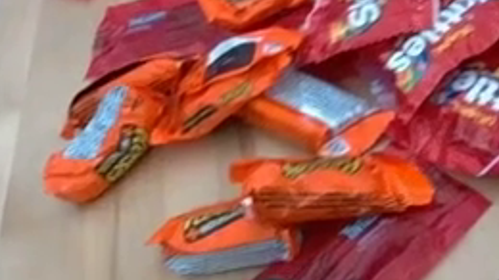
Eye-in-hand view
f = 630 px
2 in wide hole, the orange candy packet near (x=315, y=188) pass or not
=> Yes
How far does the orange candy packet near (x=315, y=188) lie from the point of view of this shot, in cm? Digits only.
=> 22.8
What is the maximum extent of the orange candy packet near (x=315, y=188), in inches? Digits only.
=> 2.8
